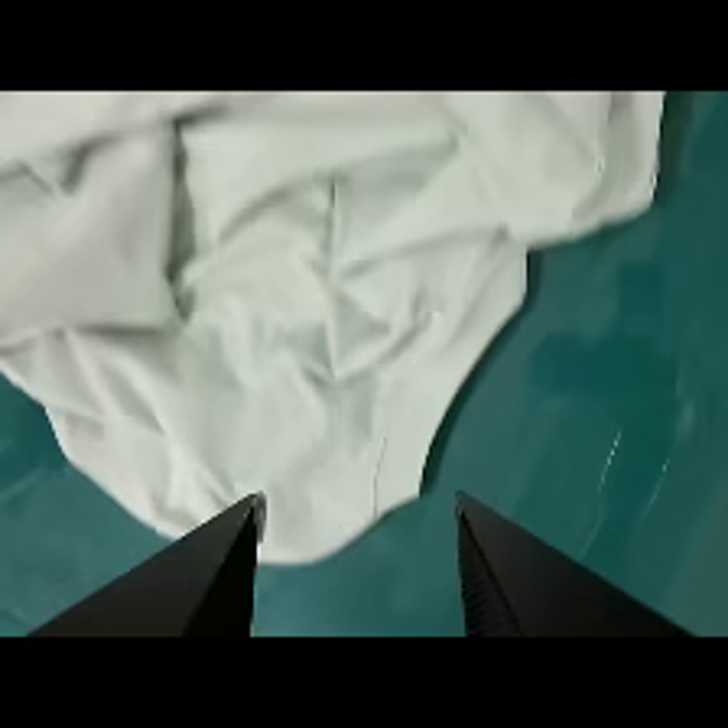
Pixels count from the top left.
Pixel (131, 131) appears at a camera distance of 394 mm.
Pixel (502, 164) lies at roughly 332 mm from the camera.
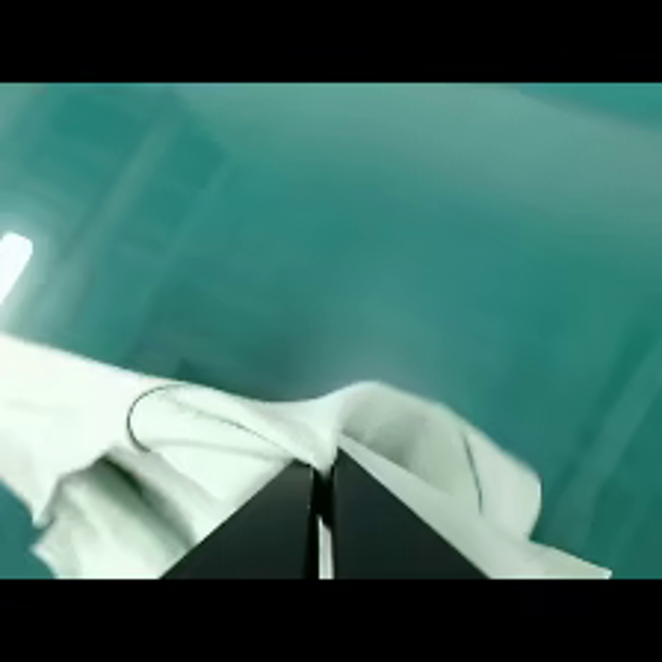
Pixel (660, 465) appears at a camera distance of 409 mm.
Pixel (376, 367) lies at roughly 476 mm from the camera.
